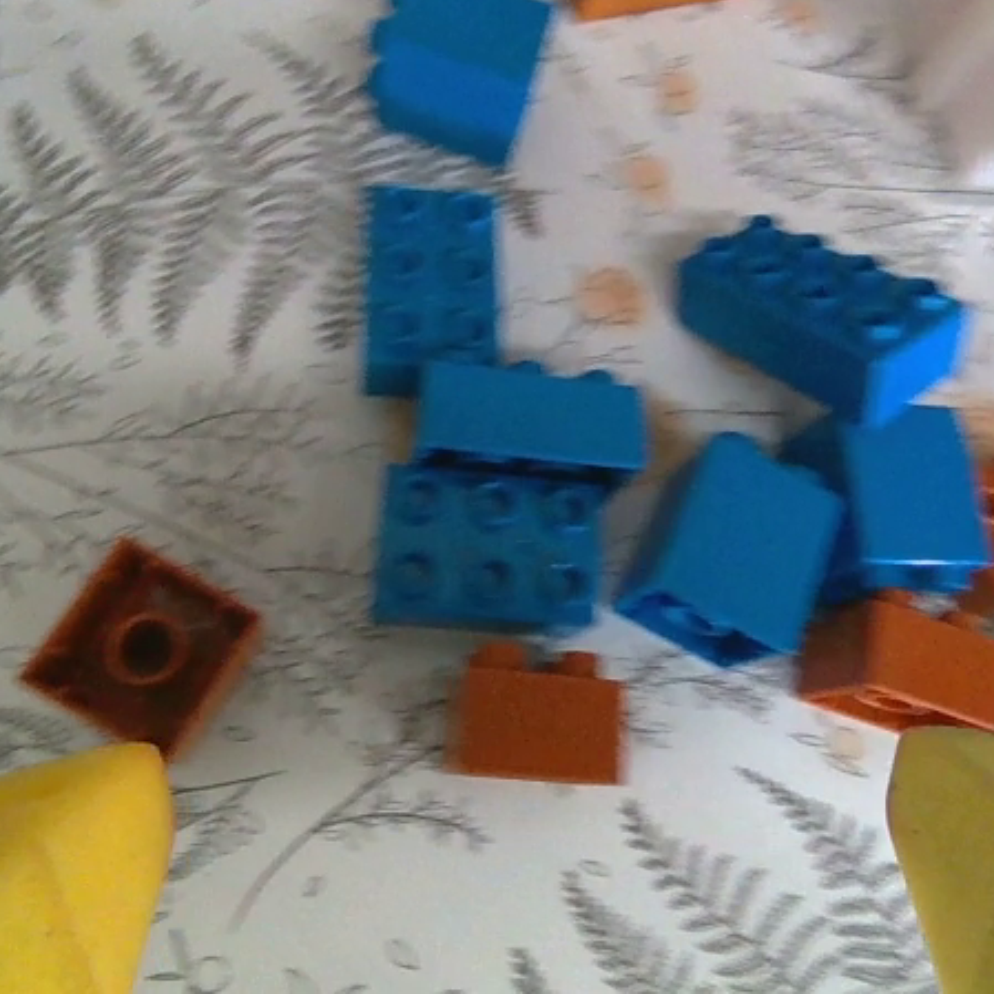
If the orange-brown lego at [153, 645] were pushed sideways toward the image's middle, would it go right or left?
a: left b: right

b

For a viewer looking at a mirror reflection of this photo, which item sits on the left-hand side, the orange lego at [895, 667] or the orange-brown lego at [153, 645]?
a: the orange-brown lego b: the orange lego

b

